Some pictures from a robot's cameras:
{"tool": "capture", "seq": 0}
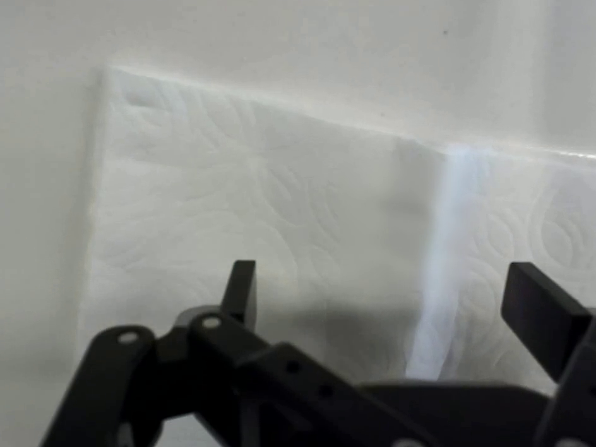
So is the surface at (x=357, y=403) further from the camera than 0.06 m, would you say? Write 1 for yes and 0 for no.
1
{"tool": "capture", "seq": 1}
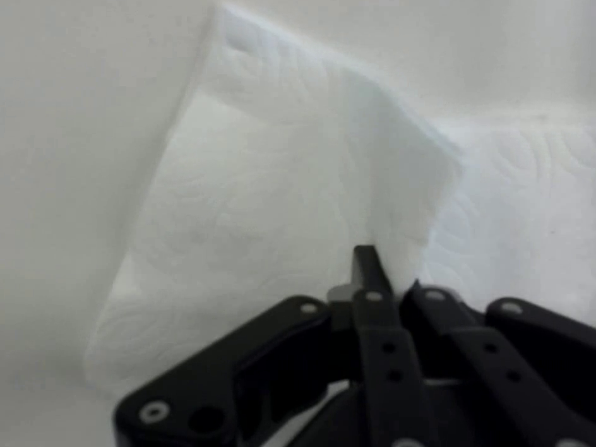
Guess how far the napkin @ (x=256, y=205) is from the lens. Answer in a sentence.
From where the picture was taken, the napkin @ (x=256, y=205) is about 0.190 m away.
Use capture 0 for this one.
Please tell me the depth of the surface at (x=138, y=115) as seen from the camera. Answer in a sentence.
The z-distance from the camera to the surface at (x=138, y=115) is 0.167 m.
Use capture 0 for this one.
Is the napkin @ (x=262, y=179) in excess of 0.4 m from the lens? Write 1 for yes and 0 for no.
0
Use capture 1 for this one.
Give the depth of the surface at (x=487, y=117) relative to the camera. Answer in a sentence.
In camera coordinates, the surface at (x=487, y=117) has a depth of 0.184 m.
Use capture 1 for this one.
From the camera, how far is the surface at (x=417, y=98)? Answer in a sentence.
The distance from the camera to the surface at (x=417, y=98) comes out to 0.179 m.
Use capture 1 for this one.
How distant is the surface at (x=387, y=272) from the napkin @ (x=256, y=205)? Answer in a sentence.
The napkin @ (x=256, y=205) and the surface at (x=387, y=272) sit about 0.065 m from each other.
